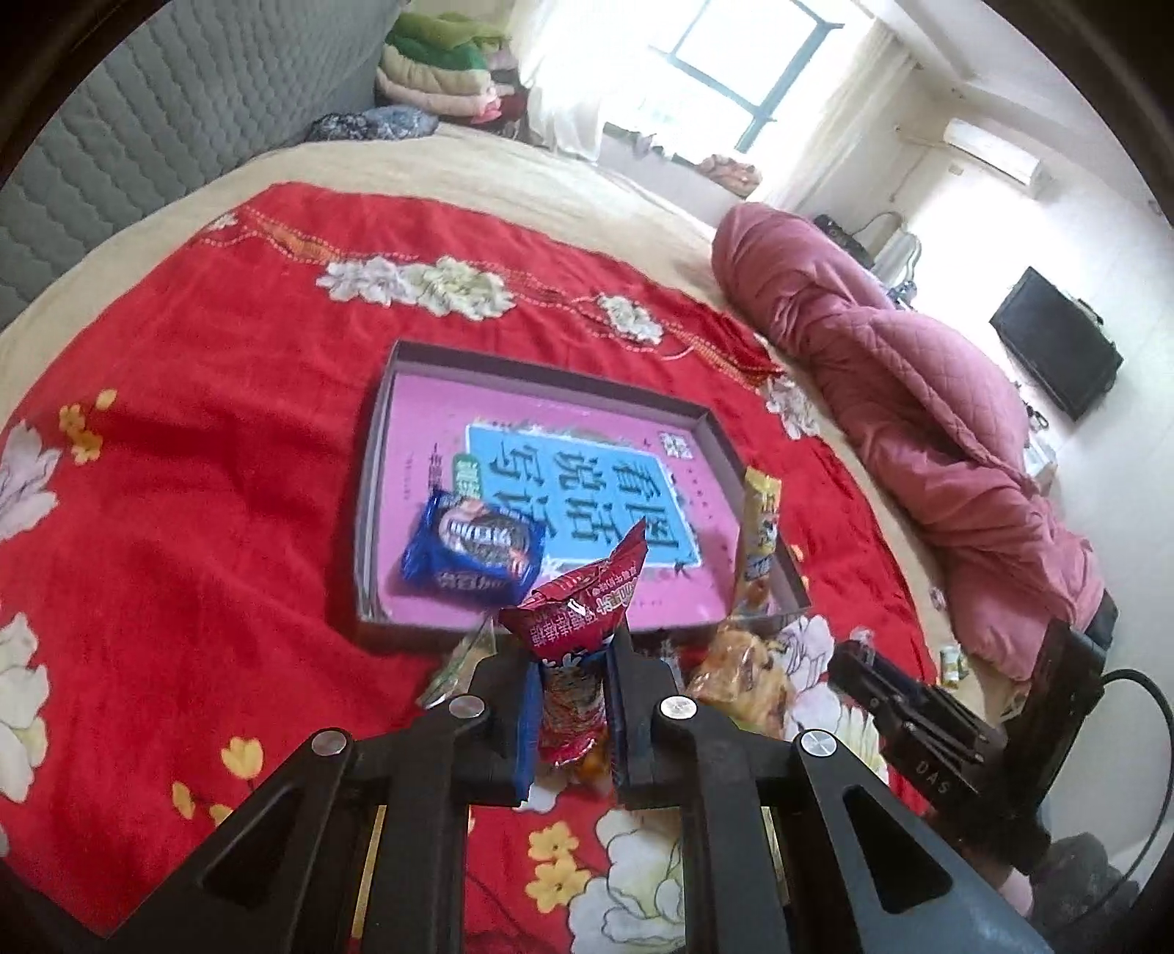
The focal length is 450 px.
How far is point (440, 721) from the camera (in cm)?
7.1
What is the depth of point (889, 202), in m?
2.223
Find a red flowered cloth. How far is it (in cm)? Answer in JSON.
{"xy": [242, 577], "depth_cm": 18.1}
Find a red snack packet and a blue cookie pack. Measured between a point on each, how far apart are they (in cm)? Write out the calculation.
Red snack packet: pixel (572, 614), depth ≈ 9.4 cm
Blue cookie pack: pixel (475, 548), depth ≈ 22.8 cm
Offset in the image plane ≈ 5.2 cm
Depth offset = 22.8 - 9.4 = 13.4 cm
Straight-line distance = √(offset in the image plane² + depth offset²) = √(5.2² + 13.4²) = 14.4 cm
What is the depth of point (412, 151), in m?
0.785
